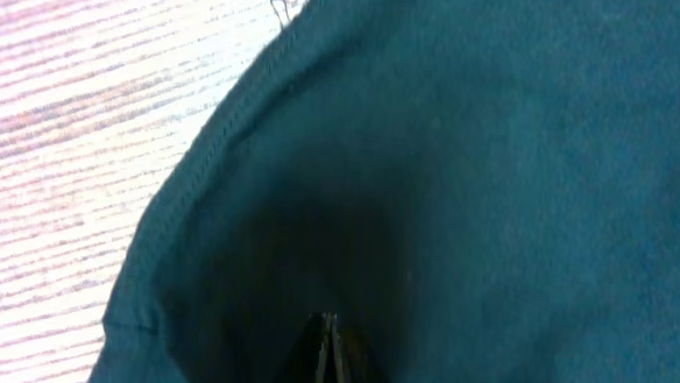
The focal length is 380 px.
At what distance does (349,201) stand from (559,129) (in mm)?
61

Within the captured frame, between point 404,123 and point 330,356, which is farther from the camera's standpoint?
point 404,123

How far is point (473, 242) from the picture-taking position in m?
0.104

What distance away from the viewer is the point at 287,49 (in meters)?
0.105

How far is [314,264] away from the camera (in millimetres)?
105

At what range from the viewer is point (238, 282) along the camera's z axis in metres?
0.106

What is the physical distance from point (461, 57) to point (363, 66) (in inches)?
1.04

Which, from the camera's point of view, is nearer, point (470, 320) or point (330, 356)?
point (330, 356)

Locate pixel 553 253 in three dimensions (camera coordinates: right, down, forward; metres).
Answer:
(0.058, 0.017, 0.104)

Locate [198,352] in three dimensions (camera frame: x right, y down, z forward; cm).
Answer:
(-4.1, 4.6, 10.7)

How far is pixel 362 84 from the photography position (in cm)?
10.5

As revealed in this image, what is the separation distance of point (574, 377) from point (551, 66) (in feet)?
0.283

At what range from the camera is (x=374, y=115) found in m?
0.104

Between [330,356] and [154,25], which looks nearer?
[330,356]

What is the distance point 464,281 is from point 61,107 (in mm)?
135

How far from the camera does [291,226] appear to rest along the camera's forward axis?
105mm

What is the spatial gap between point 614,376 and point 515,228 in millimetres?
48

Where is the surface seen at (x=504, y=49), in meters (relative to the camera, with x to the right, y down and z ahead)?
(0.045, -0.039, 0.104)

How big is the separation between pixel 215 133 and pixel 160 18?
0.162ft

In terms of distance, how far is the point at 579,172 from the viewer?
0.105 metres

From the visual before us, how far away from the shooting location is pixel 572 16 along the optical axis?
0.346ft
